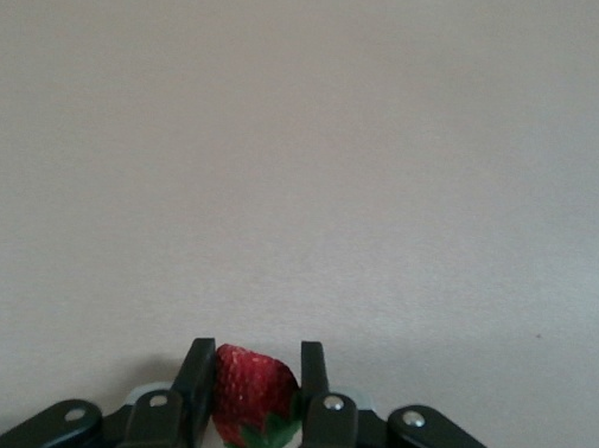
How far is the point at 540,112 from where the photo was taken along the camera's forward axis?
0.302 m

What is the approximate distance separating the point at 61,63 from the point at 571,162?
300mm

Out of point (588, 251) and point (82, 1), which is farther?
point (588, 251)

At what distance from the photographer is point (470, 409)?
220mm

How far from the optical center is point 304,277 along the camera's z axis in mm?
209

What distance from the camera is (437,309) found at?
22.9 cm

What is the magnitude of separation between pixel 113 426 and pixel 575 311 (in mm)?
249

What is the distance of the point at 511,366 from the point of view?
23.5 centimetres

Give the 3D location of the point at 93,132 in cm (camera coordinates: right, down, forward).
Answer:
(-8.9, -4.0, 19.3)

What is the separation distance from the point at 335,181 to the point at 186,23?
0.109 m

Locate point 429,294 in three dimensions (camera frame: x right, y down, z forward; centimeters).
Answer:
(6.4, 3.5, 23.0)

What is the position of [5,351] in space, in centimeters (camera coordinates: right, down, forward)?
(-10.4, 4.5, 16.0)

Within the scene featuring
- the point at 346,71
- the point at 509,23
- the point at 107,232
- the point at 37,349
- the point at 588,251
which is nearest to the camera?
the point at 37,349

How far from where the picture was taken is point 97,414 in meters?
0.111

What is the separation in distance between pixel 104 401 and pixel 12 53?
14.9cm

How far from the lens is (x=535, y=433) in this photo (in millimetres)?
229

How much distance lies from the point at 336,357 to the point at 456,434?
99 mm

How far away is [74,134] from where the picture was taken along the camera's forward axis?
190 mm

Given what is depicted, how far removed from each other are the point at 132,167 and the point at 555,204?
24.4 centimetres

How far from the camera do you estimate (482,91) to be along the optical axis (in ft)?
0.944

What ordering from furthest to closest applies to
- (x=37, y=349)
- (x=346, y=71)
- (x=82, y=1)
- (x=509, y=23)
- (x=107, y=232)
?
(x=509, y=23)
(x=346, y=71)
(x=82, y=1)
(x=107, y=232)
(x=37, y=349)

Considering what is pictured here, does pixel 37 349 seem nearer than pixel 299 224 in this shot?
Yes

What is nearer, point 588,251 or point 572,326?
point 572,326
